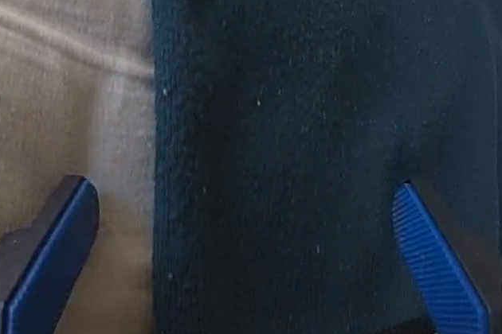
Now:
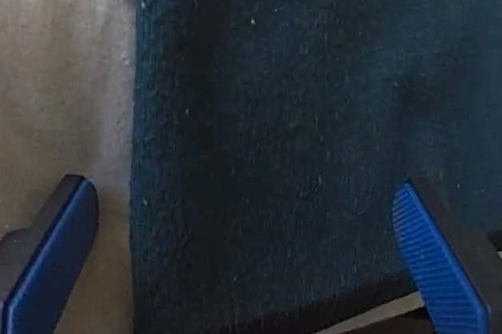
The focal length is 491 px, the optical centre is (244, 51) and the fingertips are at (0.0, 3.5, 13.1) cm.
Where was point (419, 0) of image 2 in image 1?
[411, 71]
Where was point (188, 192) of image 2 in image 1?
[207, 266]
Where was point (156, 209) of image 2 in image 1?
[180, 282]
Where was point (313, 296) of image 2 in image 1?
out of view
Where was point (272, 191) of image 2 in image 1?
[276, 261]
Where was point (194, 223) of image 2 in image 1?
[208, 291]
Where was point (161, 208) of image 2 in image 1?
[184, 281]
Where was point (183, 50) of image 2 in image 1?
[201, 136]
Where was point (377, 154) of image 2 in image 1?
[369, 223]
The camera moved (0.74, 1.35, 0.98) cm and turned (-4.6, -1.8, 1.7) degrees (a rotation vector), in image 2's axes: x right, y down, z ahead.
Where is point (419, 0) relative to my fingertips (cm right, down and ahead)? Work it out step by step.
Match in image 1: (411, 71)
Lens distortion: too large to triangulate
Depth ≈ 22.4 cm
Right of the camera ≈ 8.4 cm
Down from the camera ≈ -2.4 cm
Offset = (right, down, depth) − fingertips = (8.4, -2.4, 22.4) − (0.0, 3.5, 13.1) = (8.4, -5.9, 9.3) cm
Between the fingers? no
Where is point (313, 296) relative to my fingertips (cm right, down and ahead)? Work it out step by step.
Match in image 1: out of view, so can't triangulate
Depth ≈ 13.5 cm
Right of the camera ≈ 2.1 cm
Down from the camera ≈ 7.5 cm
Offset = (right, down, depth) − fingertips = (2.1, 7.5, 13.5) − (0.0, 3.5, 13.1) = (2.1, 4.0, 0.4) cm
Between the fingers? no
